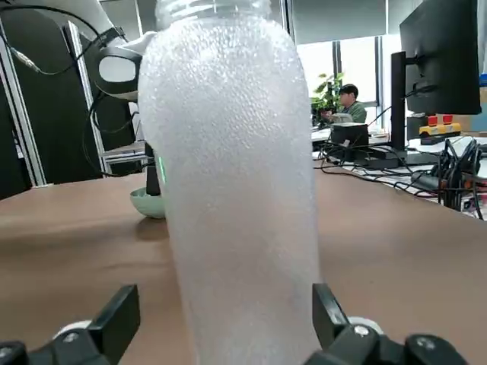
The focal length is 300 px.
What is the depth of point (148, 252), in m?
0.46
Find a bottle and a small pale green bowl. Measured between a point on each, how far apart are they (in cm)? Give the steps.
Bottle: at (224, 100), depth ~ 12.3 cm
Small pale green bowl: at (149, 205), depth ~ 57.6 cm
Gap in the image plane ~ 19.4 cm
Depth gap = 57.6 - 12.3 = 45.3 cm
Straight-line distance = sqrt(gap in the image plane**2 + depth gap**2) = sqrt(19.4**2 + 45.3**2) = 49.3 cm
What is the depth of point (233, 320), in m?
0.15
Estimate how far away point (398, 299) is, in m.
0.28
